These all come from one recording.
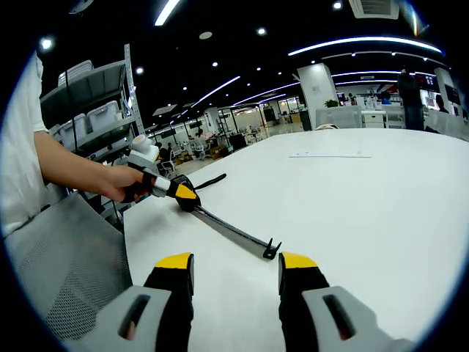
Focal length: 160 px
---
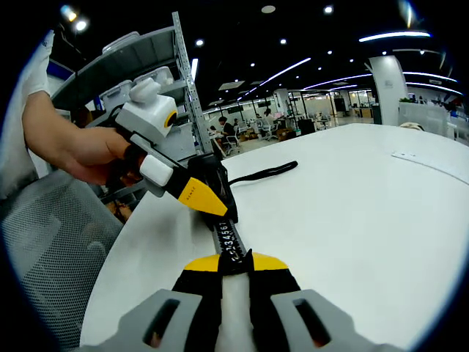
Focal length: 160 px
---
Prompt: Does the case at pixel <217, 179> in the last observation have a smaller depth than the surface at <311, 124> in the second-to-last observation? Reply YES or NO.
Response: YES

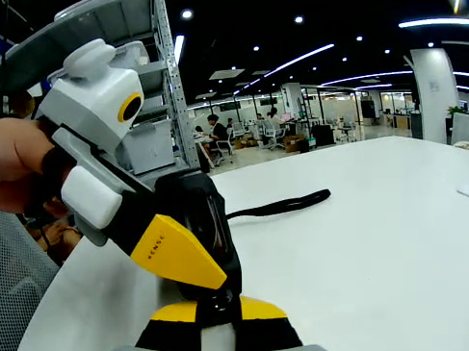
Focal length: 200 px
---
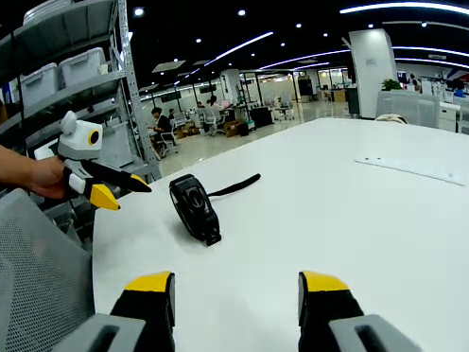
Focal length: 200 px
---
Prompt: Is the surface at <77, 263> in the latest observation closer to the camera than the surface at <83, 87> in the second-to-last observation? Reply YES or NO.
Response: NO

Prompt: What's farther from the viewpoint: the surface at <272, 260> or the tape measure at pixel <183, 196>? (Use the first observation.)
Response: The tape measure at pixel <183, 196>

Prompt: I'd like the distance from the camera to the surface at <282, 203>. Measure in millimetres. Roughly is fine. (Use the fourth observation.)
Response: 330 mm

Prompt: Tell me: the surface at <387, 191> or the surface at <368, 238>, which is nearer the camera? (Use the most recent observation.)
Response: The surface at <368, 238>

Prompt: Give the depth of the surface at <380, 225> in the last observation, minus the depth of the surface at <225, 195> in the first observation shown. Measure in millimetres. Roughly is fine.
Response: -182 mm

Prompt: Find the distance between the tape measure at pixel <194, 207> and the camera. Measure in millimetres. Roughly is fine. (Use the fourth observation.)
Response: 271 mm

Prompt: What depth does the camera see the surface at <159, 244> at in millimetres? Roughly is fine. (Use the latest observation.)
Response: 291 mm

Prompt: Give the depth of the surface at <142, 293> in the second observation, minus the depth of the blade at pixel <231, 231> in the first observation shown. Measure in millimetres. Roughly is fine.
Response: -150 mm

